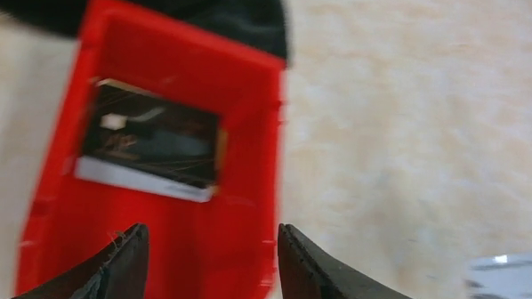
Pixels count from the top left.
[request] In a list sorted by increasing x-coordinate, would an object exactly at the image centre come after or before the red box located at (176, 264)? Format: JSON
[reply] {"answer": "after"}
[request] Which side edge of the image, left or right, would the dark card located at (149, 144) reach first if pushed sideways along the shortest route out? Format: JSON
[reply] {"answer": "left"}
